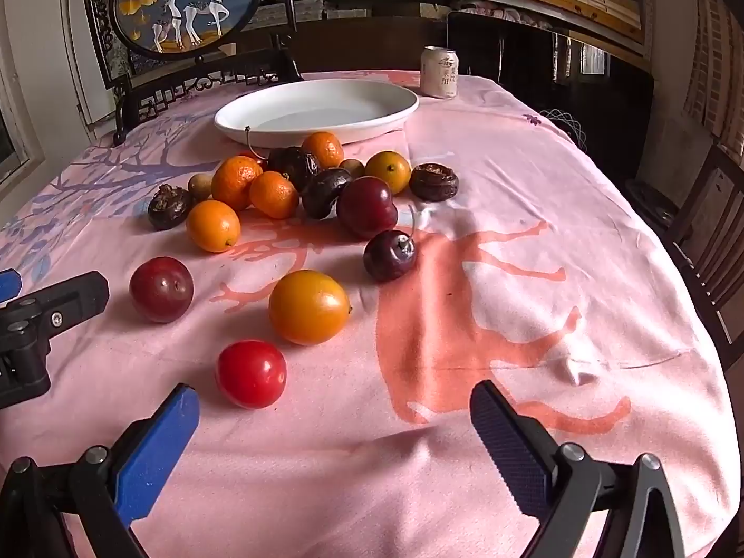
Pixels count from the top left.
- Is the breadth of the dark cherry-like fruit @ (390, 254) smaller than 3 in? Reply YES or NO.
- YES.
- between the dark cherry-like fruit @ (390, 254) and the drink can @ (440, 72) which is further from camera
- The drink can.
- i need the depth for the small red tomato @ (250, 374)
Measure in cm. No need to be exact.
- About 13 cm.
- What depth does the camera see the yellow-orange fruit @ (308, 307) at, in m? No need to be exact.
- About 0.14 m.
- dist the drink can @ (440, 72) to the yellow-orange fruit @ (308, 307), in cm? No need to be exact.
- About 50 cm.
